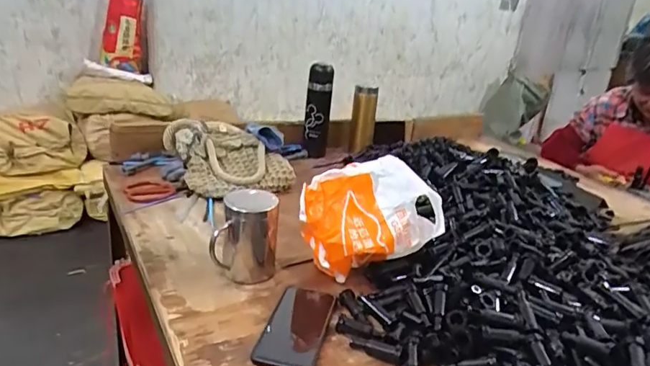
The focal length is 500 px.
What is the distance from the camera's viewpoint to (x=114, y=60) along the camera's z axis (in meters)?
2.314

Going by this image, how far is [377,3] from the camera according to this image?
9.028 ft

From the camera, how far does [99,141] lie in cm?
214.1

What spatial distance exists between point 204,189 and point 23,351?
3.327 feet

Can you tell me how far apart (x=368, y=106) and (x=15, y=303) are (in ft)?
4.491

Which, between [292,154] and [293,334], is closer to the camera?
[293,334]

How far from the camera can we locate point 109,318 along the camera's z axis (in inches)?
64.15

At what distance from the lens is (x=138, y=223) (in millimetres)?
842

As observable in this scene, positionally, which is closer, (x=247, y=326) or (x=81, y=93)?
(x=247, y=326)

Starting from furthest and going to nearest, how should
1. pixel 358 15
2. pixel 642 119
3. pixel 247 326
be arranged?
pixel 358 15 > pixel 642 119 > pixel 247 326

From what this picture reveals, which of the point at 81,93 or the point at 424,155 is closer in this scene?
the point at 424,155

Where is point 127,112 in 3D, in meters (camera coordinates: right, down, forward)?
(-0.843, -0.303, 2.137)

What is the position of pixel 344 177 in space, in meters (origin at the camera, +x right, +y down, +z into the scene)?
(0.028, -0.008, 0.713)

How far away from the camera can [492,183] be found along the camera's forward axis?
98.7 centimetres

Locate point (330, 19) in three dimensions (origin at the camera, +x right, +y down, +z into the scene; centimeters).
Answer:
(3.1, -88.0, 269.2)

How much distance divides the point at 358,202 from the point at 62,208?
1811 millimetres

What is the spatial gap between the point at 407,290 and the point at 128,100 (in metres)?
1.771

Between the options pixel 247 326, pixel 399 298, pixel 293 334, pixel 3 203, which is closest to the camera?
pixel 247 326

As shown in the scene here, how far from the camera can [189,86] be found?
2.527 metres

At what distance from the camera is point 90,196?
6.980 ft

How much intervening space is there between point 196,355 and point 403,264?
337 millimetres

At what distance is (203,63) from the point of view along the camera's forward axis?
8.128 feet

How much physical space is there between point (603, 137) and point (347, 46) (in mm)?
1669
